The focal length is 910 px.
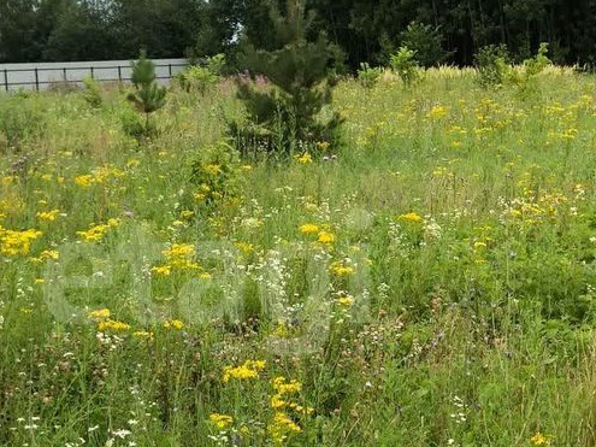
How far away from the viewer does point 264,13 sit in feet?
141

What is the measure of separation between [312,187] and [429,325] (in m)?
3.30

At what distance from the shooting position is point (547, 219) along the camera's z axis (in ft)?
21.2

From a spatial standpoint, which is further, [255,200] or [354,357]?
[255,200]

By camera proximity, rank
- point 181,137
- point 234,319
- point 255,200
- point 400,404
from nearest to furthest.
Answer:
point 400,404
point 234,319
point 255,200
point 181,137

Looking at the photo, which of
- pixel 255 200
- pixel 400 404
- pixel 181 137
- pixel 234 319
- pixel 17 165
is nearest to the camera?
pixel 400 404

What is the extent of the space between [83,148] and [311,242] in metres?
5.86

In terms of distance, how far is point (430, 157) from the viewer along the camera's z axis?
395 inches

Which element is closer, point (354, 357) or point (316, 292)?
point (354, 357)

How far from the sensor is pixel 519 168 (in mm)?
8764

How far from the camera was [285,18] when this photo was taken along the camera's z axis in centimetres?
1061

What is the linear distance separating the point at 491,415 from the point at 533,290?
1.74 meters

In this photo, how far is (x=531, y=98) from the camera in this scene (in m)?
14.1

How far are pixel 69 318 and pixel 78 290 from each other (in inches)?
20.3

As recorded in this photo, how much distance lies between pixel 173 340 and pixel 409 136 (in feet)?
24.6

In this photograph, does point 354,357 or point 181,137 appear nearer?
point 354,357

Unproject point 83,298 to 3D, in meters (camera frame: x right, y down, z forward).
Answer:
(-1.17, 0.41, 4.85)

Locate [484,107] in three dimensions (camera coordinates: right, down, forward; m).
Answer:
(2.58, -1.60, 13.10)

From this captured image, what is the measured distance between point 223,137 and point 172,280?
539 centimetres

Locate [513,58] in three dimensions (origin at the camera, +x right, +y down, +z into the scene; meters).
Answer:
(7.30, -5.59, 32.26)

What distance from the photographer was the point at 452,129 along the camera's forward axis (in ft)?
37.0

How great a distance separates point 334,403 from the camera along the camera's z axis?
13.2 feet

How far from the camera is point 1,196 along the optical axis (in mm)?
7743
